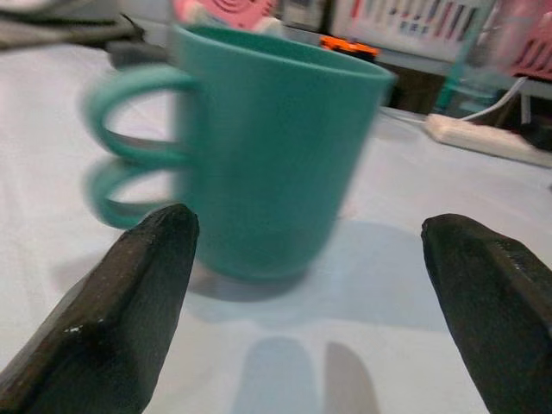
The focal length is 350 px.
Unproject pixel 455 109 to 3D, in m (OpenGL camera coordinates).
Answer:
(0.261, 0.133, -0.505)

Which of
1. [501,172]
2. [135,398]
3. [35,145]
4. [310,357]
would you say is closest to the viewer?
[135,398]

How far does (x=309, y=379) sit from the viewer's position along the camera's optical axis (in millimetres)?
120

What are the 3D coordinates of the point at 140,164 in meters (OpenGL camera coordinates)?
(-0.042, 0.012, -0.109)

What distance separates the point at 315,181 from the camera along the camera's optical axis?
129 mm

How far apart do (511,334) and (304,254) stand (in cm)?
9.3

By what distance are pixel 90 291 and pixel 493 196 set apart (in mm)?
348

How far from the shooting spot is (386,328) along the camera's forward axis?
0.485ft

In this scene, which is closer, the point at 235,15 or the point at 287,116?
the point at 287,116

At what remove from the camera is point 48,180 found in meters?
0.194

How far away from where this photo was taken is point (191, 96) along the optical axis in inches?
4.54

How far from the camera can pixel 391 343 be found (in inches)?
5.55

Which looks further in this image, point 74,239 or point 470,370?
point 74,239

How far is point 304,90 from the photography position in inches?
4.28

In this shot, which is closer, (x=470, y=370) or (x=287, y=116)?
(x=470, y=370)

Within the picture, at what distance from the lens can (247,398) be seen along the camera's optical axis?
0.110 meters

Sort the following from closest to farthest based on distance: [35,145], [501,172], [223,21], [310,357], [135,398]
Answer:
[135,398] → [310,357] → [35,145] → [501,172] → [223,21]

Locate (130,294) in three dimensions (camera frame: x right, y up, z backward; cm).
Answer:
(-2.5, -1.6, -6.1)

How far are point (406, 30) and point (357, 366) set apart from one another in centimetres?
53.9

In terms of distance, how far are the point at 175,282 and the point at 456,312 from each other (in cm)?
6.8

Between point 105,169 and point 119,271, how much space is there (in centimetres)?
5.7

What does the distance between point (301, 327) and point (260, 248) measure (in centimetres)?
3.5

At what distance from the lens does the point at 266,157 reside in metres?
0.119
